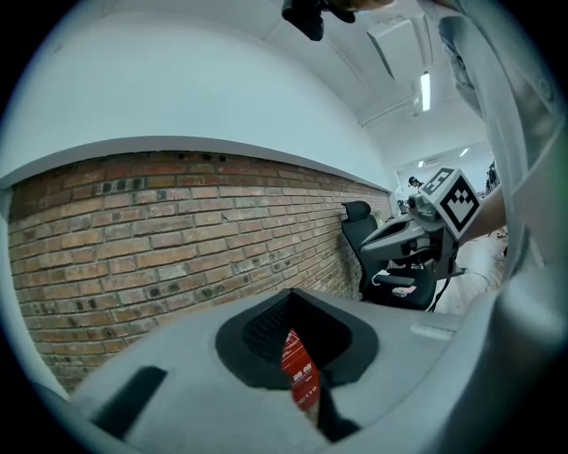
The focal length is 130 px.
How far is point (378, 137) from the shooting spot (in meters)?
2.840

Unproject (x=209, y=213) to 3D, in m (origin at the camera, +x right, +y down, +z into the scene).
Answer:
(-0.325, -0.051, 0.516)

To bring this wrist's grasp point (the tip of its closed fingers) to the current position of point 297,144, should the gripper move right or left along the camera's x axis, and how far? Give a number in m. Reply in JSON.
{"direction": "right", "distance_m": 0.060}

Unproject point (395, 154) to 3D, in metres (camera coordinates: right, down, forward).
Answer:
(2.973, -1.931, 2.790)

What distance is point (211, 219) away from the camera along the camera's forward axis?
52.0 centimetres

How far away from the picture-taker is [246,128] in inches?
20.09

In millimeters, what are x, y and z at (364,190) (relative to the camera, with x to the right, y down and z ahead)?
(1160, -524, 1790)

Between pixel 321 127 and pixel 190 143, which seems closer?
pixel 190 143

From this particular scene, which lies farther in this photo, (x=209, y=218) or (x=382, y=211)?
(x=382, y=211)

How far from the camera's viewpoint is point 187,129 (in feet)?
1.154

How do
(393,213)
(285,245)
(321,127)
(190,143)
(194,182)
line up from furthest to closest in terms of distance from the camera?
(393,213) → (321,127) → (285,245) → (194,182) → (190,143)

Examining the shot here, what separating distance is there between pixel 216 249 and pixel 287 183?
1.848ft

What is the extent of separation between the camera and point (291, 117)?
737mm

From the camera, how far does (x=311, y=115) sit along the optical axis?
2.976 feet

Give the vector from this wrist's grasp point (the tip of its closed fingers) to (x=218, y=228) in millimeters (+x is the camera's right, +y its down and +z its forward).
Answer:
(-295, -41, 424)

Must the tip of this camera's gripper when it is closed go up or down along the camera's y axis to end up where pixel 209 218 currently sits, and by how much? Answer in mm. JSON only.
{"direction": "up", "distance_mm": 82}

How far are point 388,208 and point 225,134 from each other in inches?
148.73

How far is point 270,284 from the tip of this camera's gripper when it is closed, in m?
0.598

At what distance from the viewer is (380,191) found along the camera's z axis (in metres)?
2.552

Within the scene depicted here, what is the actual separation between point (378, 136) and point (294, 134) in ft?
12.253

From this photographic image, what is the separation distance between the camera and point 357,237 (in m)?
0.983

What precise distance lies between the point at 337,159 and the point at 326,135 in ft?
0.764

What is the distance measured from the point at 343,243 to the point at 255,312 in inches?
47.36

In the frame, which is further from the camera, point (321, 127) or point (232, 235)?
point (321, 127)

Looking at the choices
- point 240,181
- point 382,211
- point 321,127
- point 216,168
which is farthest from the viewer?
point 382,211

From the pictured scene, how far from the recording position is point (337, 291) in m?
1.009

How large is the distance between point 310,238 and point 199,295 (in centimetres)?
69.5
